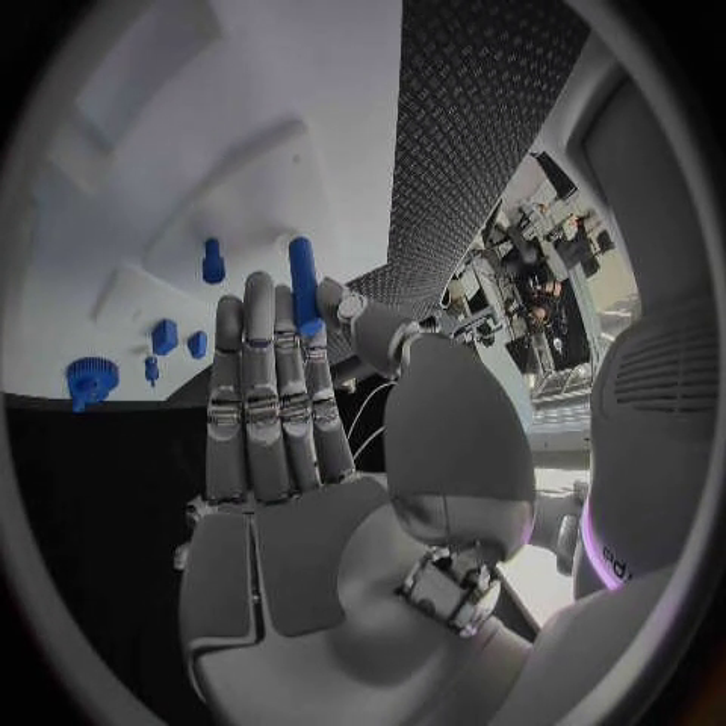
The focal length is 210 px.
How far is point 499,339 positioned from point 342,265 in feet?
8.46

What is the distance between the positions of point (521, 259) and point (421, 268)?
192.6 centimetres

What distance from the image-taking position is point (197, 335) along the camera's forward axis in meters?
0.15

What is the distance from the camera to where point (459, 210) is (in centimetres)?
18.0

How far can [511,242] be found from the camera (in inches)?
59.08

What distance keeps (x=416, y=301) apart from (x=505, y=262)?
1910mm

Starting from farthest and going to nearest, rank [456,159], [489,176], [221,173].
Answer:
[489,176]
[456,159]
[221,173]

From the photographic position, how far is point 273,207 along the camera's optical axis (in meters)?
0.10

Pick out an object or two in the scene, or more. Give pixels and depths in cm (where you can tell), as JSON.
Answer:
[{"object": "short blue peg", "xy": [210, 262], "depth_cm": 8.8}, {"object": "board", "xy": [150, 182]}]

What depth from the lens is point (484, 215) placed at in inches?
7.92

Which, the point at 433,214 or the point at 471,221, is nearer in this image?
the point at 433,214

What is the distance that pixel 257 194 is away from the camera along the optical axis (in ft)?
0.28

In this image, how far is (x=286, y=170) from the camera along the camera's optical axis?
0.08 metres

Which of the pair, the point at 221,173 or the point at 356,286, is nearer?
the point at 221,173

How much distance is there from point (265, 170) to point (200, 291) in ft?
0.30

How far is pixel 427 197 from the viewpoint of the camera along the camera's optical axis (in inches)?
5.91

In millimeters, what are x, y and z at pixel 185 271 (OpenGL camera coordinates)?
(-112, 47, -100)

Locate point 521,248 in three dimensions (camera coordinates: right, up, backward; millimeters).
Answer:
(1491, 818, -1383)
